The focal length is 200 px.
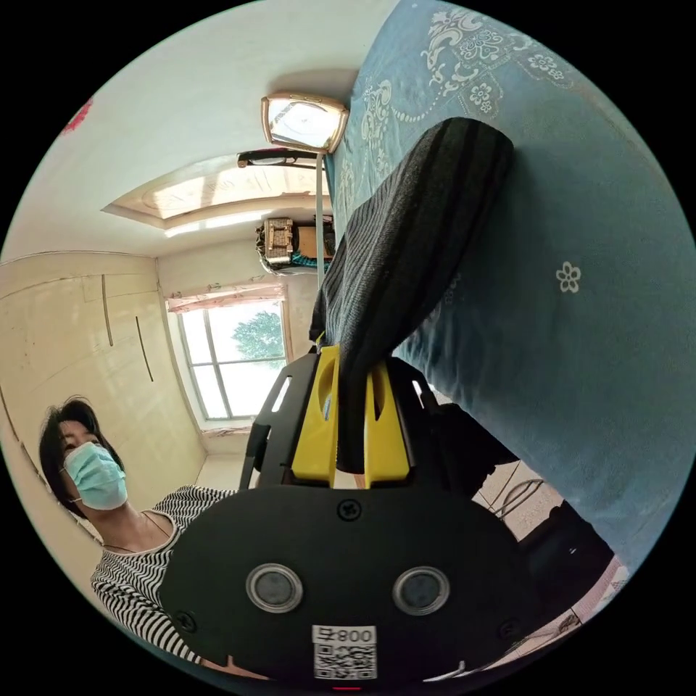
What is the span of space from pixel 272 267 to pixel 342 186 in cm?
189.1

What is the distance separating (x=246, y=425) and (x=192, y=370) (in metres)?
1.54

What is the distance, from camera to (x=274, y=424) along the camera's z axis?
0.240 ft

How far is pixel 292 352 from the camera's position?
3.38 metres

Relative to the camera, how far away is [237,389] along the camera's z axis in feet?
11.86

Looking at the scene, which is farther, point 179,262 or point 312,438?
point 179,262

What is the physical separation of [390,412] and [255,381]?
401.9 centimetres

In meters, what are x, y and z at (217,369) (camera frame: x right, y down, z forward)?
(-2.525, 0.314, 3.372)

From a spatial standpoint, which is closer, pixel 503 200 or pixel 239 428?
pixel 503 200

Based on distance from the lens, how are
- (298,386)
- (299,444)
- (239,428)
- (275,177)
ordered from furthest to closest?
1. (239,428)
2. (275,177)
3. (298,386)
4. (299,444)

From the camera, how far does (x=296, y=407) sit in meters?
0.08

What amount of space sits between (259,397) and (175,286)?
8.446 feet

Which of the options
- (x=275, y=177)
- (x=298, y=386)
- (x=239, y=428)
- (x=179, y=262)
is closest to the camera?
(x=298, y=386)

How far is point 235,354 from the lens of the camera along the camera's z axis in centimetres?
334.6

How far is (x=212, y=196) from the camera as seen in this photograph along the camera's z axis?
1.25 m

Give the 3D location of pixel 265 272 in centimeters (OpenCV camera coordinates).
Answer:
(-128.9, -122.0, 281.4)

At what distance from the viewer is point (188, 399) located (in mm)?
3164

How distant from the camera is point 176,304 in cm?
260.9

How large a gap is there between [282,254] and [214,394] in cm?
314.7

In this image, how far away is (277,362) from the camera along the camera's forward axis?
3543 mm

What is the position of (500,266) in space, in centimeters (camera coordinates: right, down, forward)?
(11.8, -6.8, 12.5)

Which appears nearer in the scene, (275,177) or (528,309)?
(528,309)

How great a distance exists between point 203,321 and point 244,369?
3.811ft
